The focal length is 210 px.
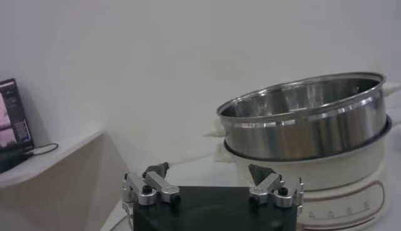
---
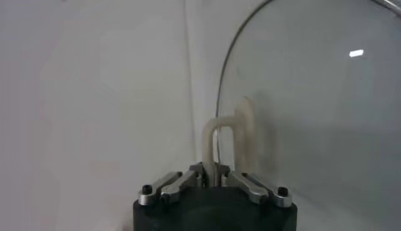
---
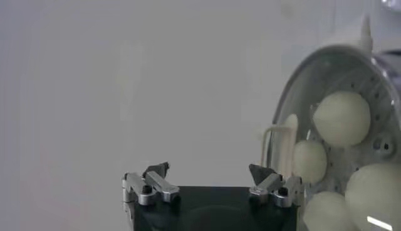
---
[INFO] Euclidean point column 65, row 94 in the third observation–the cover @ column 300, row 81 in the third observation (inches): 24.7
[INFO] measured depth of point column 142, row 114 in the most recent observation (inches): 23.6
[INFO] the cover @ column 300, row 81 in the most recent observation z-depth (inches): 14.3
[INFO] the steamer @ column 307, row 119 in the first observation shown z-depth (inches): 11.5
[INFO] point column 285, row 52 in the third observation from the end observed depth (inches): 26.7
